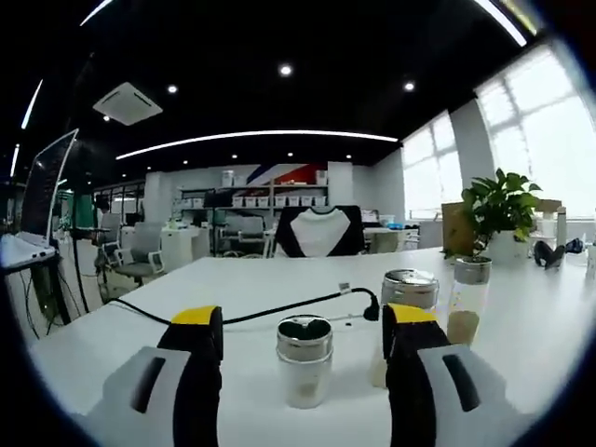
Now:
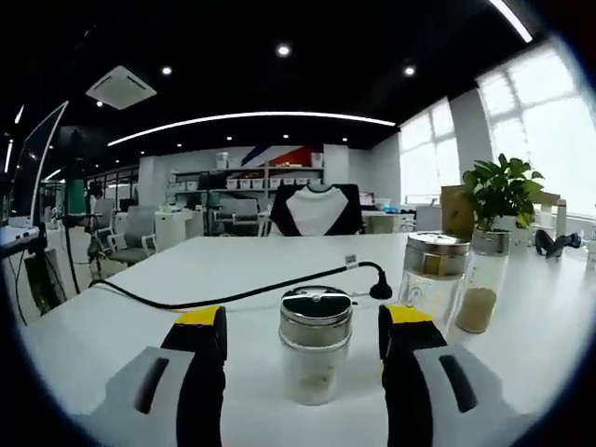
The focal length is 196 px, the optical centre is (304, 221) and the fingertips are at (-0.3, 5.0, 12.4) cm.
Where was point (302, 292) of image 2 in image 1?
[294, 320]
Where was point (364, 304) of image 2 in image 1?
[357, 325]
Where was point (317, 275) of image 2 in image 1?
[313, 300]
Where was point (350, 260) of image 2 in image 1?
[344, 287]
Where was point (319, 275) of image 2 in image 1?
[316, 300]
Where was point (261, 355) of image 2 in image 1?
[262, 368]
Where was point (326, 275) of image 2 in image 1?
[322, 300]
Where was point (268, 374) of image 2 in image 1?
[266, 382]
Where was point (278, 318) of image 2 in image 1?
[276, 339]
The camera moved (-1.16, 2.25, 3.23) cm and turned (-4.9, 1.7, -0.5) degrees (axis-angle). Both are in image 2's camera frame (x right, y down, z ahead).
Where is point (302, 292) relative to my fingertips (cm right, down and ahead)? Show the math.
Same point in image 1: (294, 320)
Lens distortion: small
Without the rotation = (294, 320) rotated by (4.9, -1.7, 0.5) degrees = (288, 300)
Parallax in x = 288 − 302 = -14 px
Pixels from centre = 288 − 304 = -16 px
Depth = (focal length × move right − pixels from centre × move ahead) / parallax = (196 × (-1.16) − (-16) × 3.23) / (-14) = (-227.36 − (-51.68)) / (-14) = -175.68 / (-14) = 12.5 cm
Right of the camera ≈ -0.1 cm
Down from the camera ≈ 4.7 cm
Offset = (right, down, depth) − fingertips = (-0.1, 4.7, 12.5) − (-0.3, 5.0, 12.4) = (0.2, -0.3, 0.1) cm
Between the fingers? yes
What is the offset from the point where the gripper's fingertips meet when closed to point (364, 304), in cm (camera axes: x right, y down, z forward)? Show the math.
Same point in image 1: (357, 325)
Lens distortion: too large to triangulate
Estimated depth ≈ 25.8 cm
Right of the camera ≈ 8.8 cm
Down from the camera ≈ 12.1 cm
Offset = (right, down, depth) − fingertips = (8.8, 12.1, 25.8) − (-0.3, 5.0, 12.4) = (9.1, 7.1, 13.4) cm
Between the fingers? no
